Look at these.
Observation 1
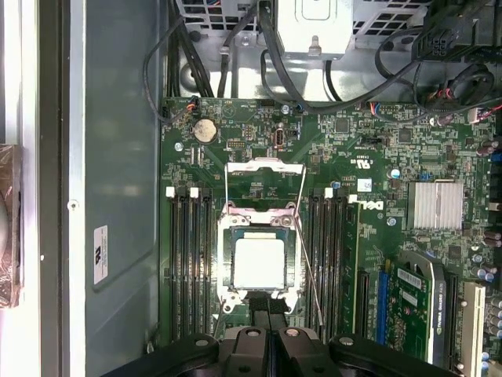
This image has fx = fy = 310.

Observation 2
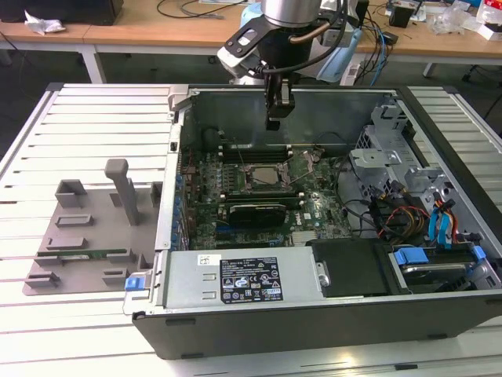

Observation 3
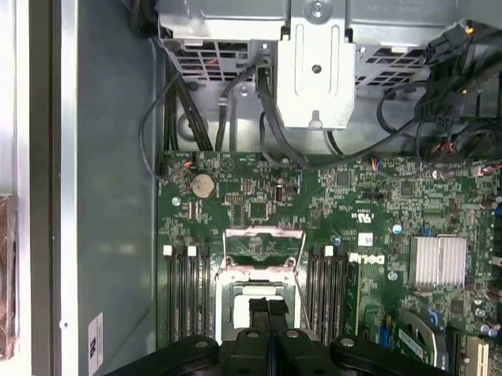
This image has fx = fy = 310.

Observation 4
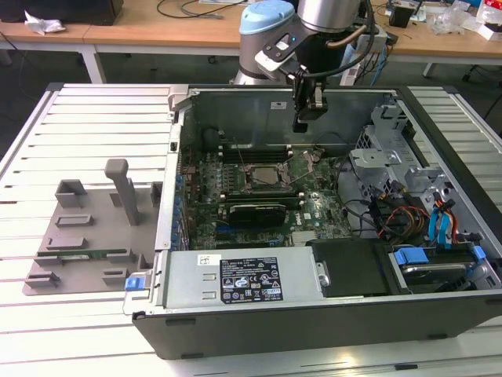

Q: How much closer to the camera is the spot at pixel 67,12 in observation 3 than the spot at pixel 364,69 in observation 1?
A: 17.1 centimetres
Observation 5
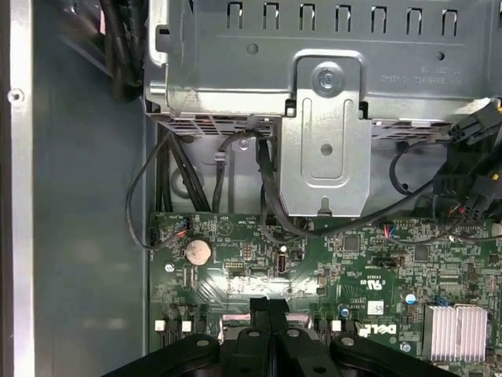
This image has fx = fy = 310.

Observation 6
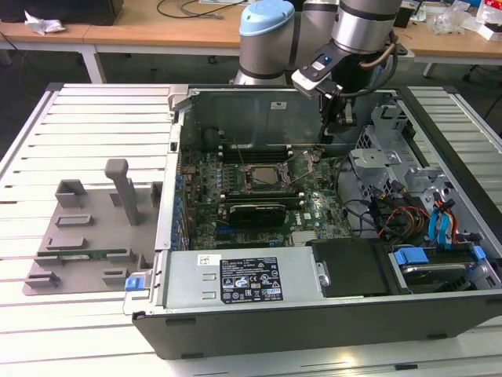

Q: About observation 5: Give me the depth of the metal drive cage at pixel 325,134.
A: 16.7 centimetres
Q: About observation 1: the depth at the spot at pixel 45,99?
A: 13.1 centimetres
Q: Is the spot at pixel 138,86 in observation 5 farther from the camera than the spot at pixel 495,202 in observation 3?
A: no
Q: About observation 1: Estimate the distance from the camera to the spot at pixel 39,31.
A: 13.0 centimetres
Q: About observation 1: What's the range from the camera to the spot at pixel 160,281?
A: 28.7 centimetres
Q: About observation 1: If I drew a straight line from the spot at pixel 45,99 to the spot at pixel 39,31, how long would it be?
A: 2.9 centimetres
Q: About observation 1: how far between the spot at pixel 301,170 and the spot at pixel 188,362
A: 20.8 centimetres
